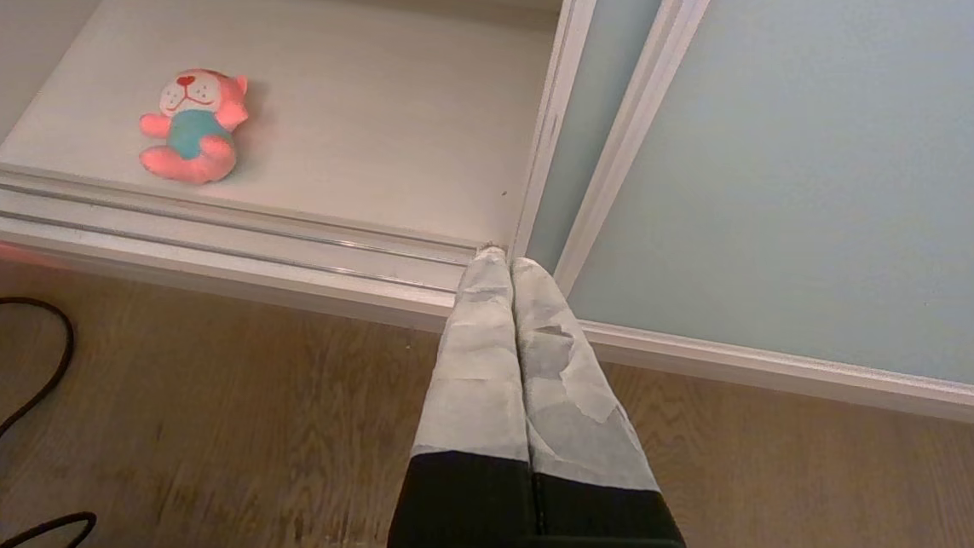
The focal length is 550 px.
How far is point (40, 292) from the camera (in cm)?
73.5
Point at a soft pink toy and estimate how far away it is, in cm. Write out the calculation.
Position in the image: (204, 113)
Endpoints: (141, 116), (230, 132)
Apparent size = sqrt((230 - 141)**2 + (132 - 116)**2) = 90 px
Real size ~ 11.7 cm
Depth = focal length * real size / apparent size = 550 * 11.7 / 90 = 71.5 cm
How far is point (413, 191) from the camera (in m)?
0.739
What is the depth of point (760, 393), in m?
0.726
